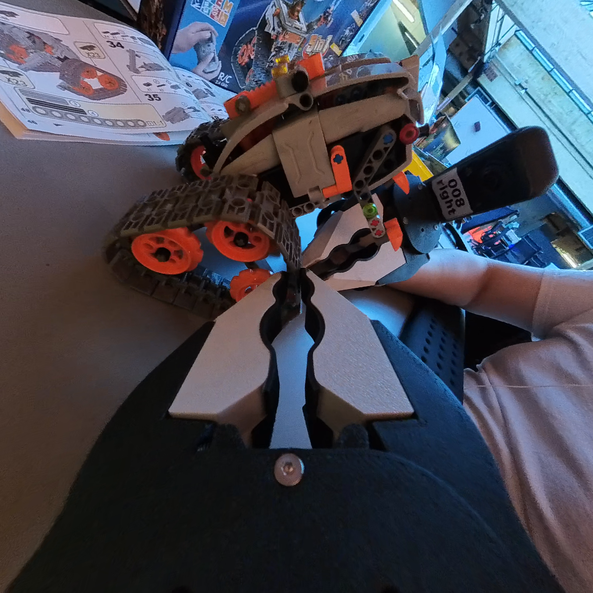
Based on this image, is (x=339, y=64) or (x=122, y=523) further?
(x=339, y=64)

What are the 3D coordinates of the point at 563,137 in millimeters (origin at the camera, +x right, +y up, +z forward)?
(5072, 3016, 4731)

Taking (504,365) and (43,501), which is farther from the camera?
(504,365)

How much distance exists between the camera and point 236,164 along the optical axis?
0.124 m

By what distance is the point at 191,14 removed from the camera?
27.0 cm

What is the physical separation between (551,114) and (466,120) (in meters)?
3.420

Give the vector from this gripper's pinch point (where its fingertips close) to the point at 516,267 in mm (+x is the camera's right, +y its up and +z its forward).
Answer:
(357, 32, 251)

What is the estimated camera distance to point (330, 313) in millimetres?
100

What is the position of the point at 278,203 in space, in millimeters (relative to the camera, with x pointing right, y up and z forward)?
(-9, 47, 126)

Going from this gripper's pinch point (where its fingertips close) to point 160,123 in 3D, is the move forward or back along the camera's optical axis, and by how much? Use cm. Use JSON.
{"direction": "forward", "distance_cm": 6.9}

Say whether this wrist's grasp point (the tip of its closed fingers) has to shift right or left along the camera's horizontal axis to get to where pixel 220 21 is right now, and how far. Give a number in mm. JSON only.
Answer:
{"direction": "left", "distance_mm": 89}

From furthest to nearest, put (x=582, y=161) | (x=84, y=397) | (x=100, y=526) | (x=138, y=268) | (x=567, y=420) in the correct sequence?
(x=582, y=161) → (x=567, y=420) → (x=138, y=268) → (x=84, y=397) → (x=100, y=526)

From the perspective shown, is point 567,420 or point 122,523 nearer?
point 122,523

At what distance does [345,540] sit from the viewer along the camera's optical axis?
0.041m

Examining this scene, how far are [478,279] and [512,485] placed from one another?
0.282 metres

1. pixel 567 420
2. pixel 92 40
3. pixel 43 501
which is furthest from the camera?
pixel 567 420

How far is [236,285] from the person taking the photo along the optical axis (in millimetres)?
149

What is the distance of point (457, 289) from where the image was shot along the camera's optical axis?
1.319ft

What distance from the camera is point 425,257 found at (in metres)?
0.231

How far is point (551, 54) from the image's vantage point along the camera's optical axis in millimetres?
3818

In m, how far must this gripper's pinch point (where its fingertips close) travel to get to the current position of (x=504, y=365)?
0.375

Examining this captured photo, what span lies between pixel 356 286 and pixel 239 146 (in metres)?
0.121

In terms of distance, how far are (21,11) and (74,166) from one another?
0.159 metres

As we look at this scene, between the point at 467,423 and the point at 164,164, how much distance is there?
0.261 m

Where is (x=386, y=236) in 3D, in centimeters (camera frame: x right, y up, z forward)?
(5.8, 3.9, 16.1)

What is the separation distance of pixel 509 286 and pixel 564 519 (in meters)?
0.297

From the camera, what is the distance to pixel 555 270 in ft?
1.258
